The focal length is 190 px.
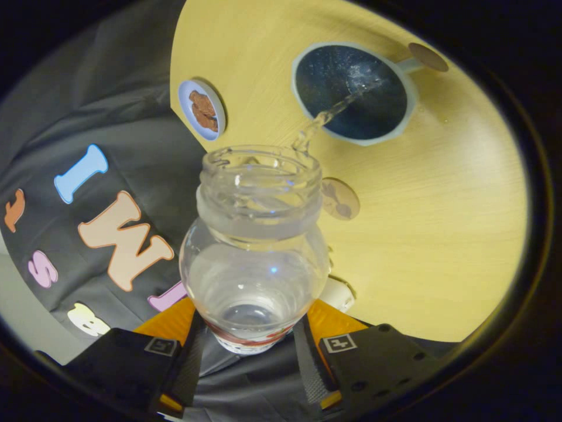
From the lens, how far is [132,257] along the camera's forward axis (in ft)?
1.674

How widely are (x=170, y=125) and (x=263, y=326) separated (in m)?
0.795

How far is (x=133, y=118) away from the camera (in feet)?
1.671

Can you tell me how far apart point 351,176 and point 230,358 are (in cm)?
103.3

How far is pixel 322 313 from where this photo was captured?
0.100m

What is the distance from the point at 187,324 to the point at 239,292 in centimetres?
4.7

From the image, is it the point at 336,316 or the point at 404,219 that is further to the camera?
the point at 404,219

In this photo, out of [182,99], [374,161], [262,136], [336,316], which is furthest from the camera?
[182,99]

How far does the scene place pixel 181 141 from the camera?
1.999 feet

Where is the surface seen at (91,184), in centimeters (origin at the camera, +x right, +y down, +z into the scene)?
(-69.3, -12.9, 44.1)

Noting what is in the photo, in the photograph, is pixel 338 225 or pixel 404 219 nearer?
pixel 404 219

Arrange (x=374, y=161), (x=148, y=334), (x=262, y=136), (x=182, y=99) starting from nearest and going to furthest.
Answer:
(x=148, y=334) < (x=374, y=161) < (x=262, y=136) < (x=182, y=99)

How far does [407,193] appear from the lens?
0.200 metres

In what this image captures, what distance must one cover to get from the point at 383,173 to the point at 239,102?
0.275 m

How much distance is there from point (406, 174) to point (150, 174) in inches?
28.34

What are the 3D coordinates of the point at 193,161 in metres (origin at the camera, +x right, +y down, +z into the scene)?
(-0.315, -0.214, 0.632)

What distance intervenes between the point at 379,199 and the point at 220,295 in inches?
9.59

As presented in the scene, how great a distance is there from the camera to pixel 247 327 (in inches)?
2.89

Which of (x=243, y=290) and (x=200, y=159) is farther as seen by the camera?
(x=200, y=159)

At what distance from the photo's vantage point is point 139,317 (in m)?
0.490

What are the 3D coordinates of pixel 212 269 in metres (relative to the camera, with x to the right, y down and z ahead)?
(-0.028, 0.028, 0.072)

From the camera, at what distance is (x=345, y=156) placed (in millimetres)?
239

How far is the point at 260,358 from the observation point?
666mm
